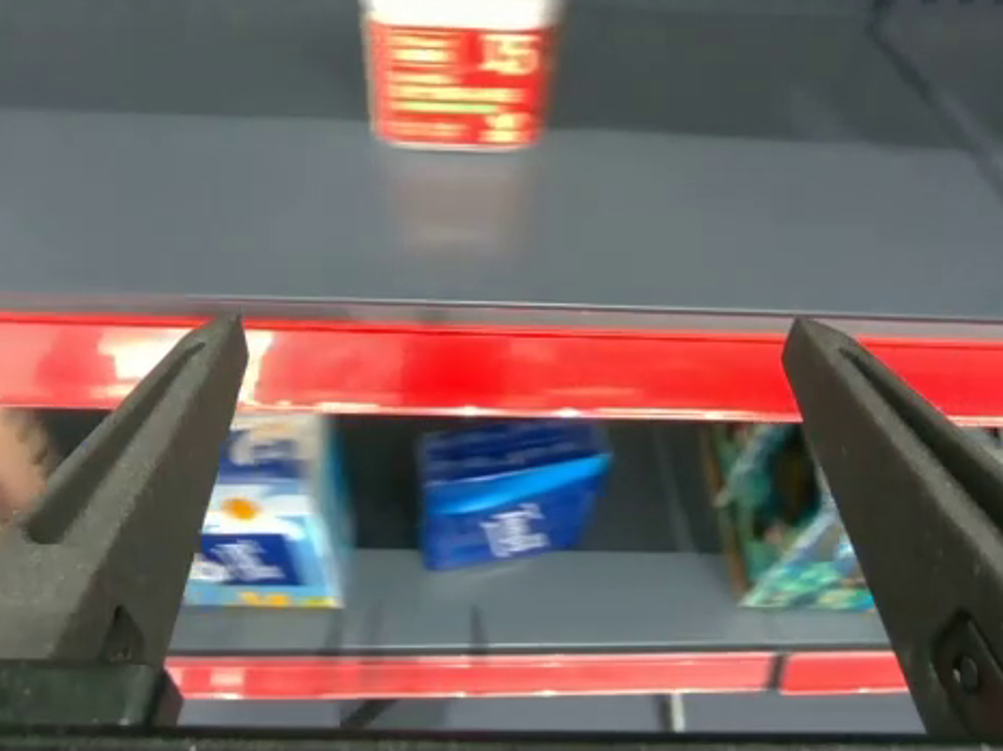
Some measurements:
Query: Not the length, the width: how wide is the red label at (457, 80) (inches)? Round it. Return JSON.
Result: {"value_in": 2}
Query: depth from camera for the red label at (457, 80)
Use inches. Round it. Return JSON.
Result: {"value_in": 12}
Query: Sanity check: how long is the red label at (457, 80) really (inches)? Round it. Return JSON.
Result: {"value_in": 3}
